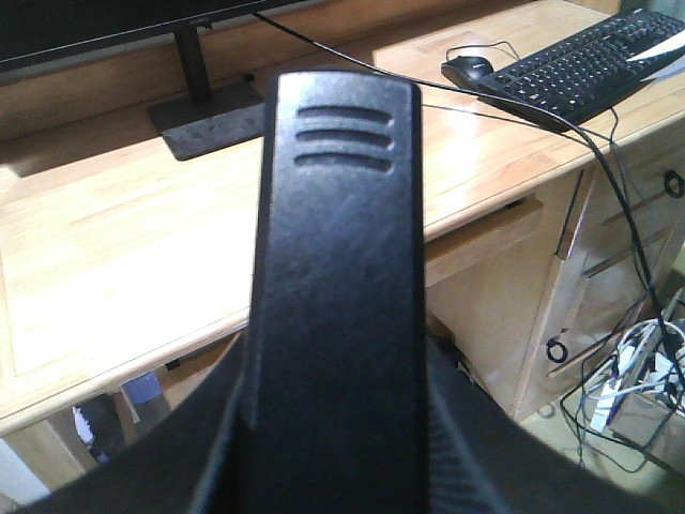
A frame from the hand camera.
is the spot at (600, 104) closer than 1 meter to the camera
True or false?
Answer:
true
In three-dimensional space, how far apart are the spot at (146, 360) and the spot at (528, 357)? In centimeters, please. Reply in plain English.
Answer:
The spot at (146, 360) and the spot at (528, 357) sit about 79.6 centimeters from each other.
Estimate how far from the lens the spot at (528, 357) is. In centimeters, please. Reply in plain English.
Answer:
The camera sees the spot at (528, 357) at a depth of 103.0 centimeters.
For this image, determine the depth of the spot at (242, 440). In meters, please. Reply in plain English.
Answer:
The camera sees the spot at (242, 440) at a depth of 0.084 meters.
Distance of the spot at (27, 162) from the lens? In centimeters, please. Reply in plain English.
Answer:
From where the picture was taken, the spot at (27, 162) is about 74.3 centimeters away.
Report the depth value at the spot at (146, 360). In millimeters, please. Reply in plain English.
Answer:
The camera sees the spot at (146, 360) at a depth of 467 millimeters.
